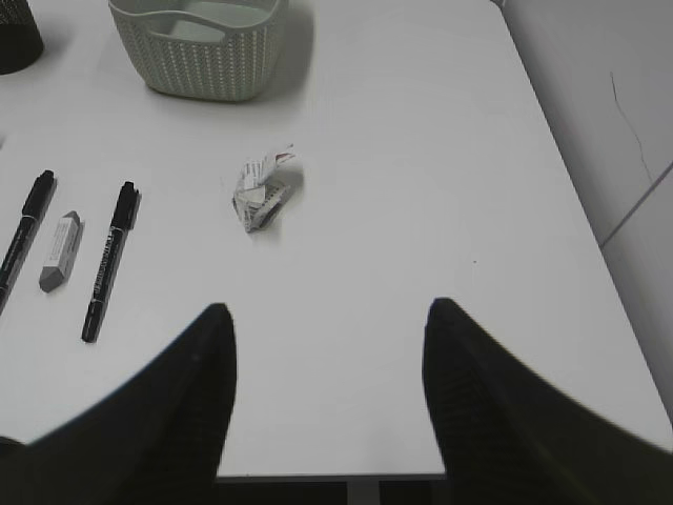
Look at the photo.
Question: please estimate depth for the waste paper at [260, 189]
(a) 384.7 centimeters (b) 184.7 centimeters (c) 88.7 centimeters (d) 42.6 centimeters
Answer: d

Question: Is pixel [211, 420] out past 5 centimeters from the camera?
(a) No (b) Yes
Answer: b

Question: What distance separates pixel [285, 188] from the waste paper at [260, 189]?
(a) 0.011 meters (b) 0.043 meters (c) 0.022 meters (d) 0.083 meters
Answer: c

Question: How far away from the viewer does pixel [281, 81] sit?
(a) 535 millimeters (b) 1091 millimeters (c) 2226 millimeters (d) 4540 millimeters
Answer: a

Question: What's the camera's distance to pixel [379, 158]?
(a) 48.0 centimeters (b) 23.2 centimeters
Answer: a

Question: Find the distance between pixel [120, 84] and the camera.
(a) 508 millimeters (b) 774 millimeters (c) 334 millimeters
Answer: a

